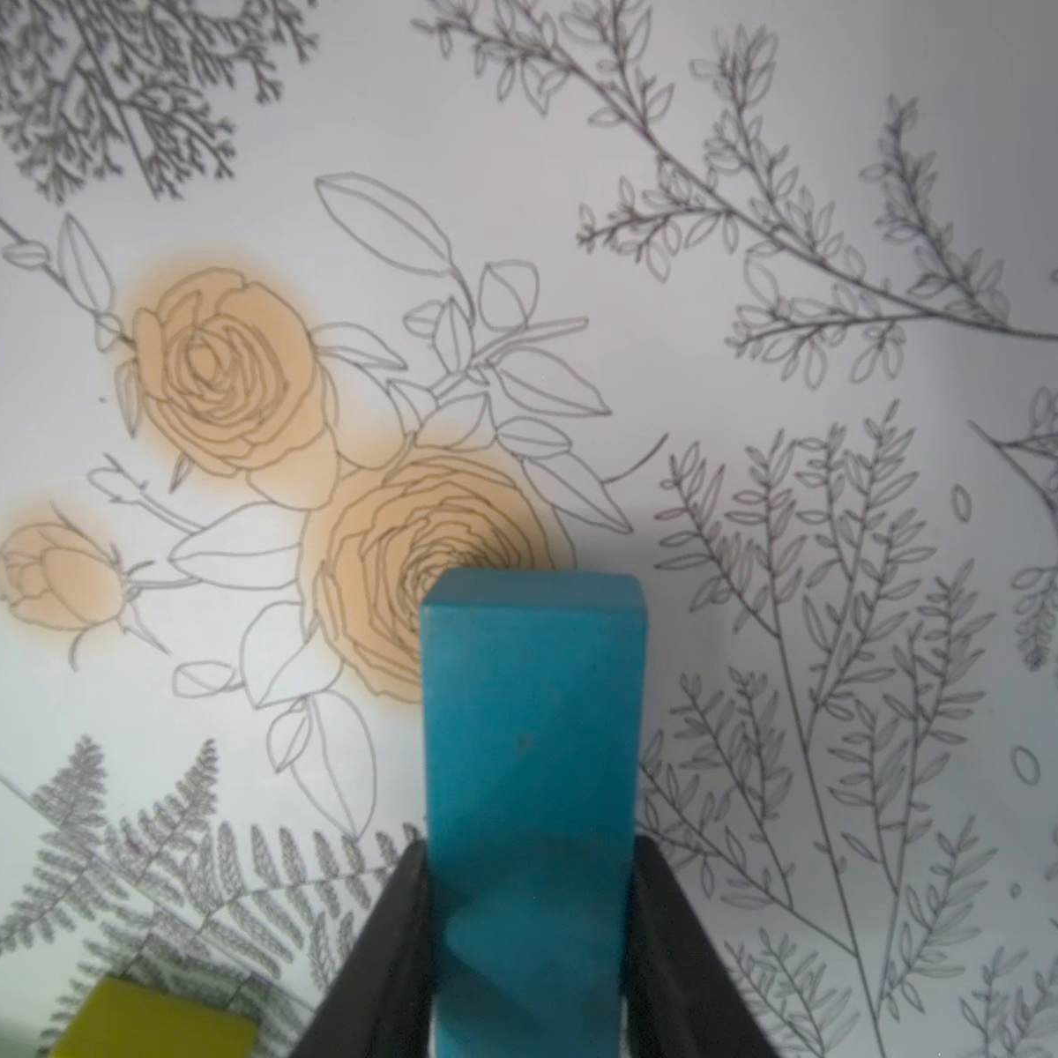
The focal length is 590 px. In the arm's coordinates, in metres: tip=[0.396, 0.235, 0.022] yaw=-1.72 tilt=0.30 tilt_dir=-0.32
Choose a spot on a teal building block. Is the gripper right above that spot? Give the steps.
Teal building block: pixel (532, 733)
Going straight down, the gripper lands at: (523, 871)
Gap right in the picture ≈ 0.001 m
Gap up in the picture ≈ 0.028 m
Picture right, in the arm's axes = (cos(yaw), sin(yaw)) = (cos(-1.72), sin(-1.72)) = (-0.149, -0.989)
Picture up, in the arm's axes = (-sin(yaw), cos(yaw)) = (0.989, -0.149)
Move = gap right · picture right + gap up · picture up = 0.001 · (-0.149, -0.989) + 0.028 · (0.989, -0.149) = (0.028, -0.005) m
Goal = tip + move = (0.396, 0.235) + (0.028, -0.005) = (0.424, 0.230) m
Length of the move = √(0.028² + (-0.005)²) = 0.028 m
Lined up (within 0.02 m)? 0.028 ≥ 0.02, so no
